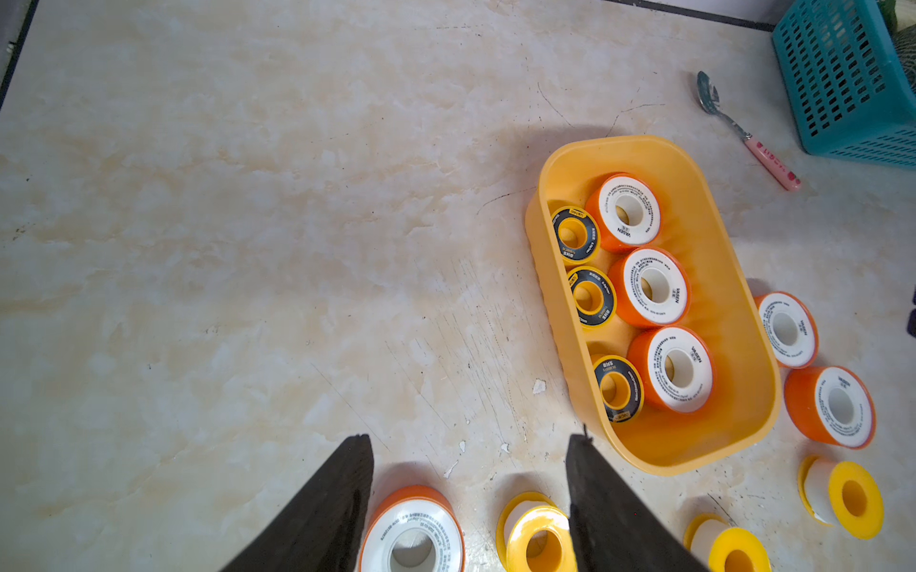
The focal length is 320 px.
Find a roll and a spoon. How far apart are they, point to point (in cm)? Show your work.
Roll: at (828, 400), depth: about 30.5 cm
Spoon: at (790, 181), depth: about 37.5 cm
Gap in the image plane: about 21.8 cm
Depth gap = 37.5 - 30.5 = 7.0 cm
Straight-line distance = sqrt(gap in the image plane^2 + depth gap^2) = sqrt(21.8^2 + 7.0^2) = 22.9 cm
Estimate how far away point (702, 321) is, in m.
0.300
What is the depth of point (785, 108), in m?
0.418
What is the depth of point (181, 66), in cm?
28.9
